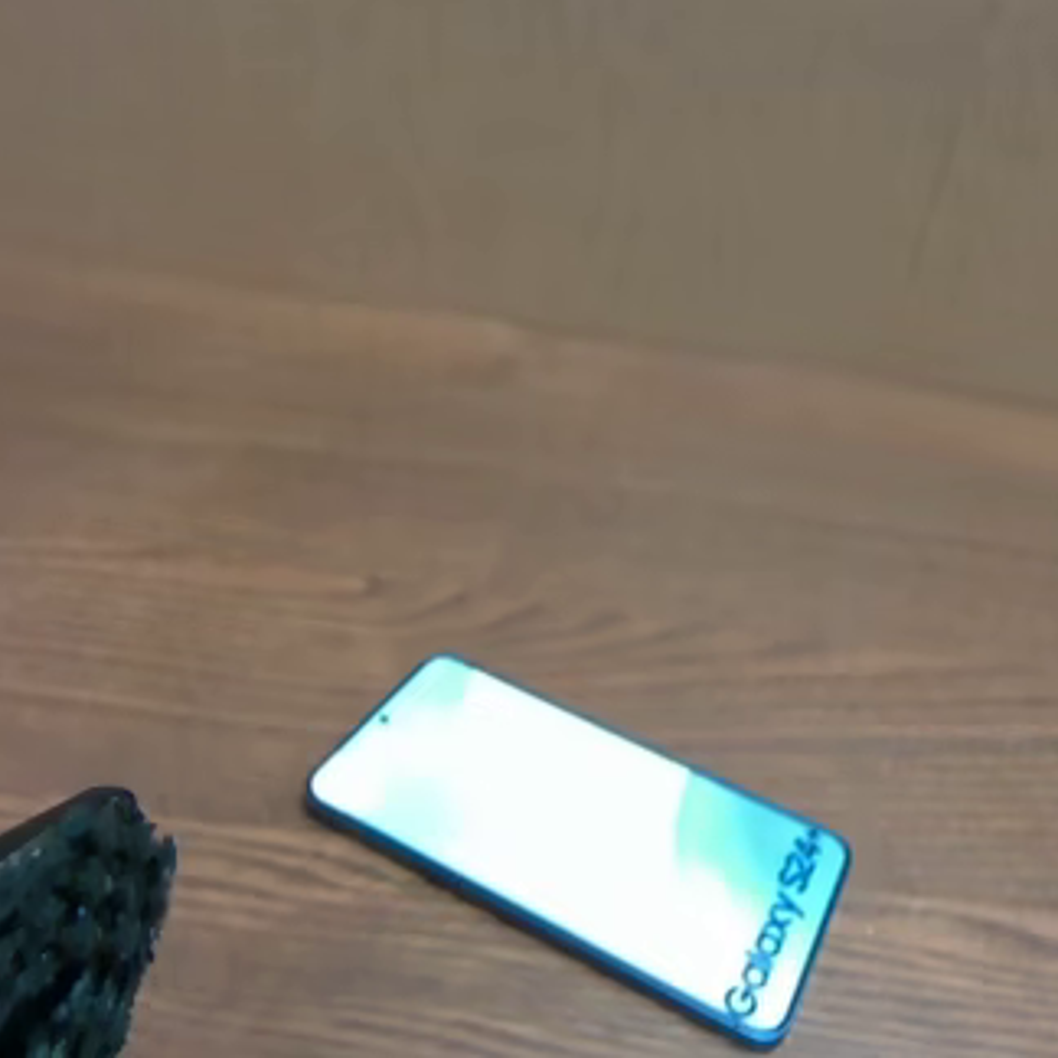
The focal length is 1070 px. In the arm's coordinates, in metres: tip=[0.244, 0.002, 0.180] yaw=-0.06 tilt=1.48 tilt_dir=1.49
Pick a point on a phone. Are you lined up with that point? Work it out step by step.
Phone: pixel (661, 873)
Going straight down, the gripper lands: below the picture
Offset right in the picture ≈ 0.031 m
Offset up in the picture ≈ 0.142 m
Picture right, in the arm's axes = (cos(yaw), sin(yaw)) = (cos(-0.06), sin(-0.06)) = (0.998, -0.060)
Picture up, in the arm's axes = (-sin(yaw), cos(yaw)) = (0.060, 0.998)
Move = offset right · picture right + offset up · picture up = 0.031 · (0.998, -0.060) + 0.142 · (0.060, 0.998) = (0.039, 0.140) m
Target = tip + move = (0.244, 0.002) + (0.039, 0.140) = (0.283, 0.142) m
Length of the move = √(0.039² + 0.140²) = 0.145 m
Lined up (within 0.02 m)? 0.145 ≥ 0.02, so no
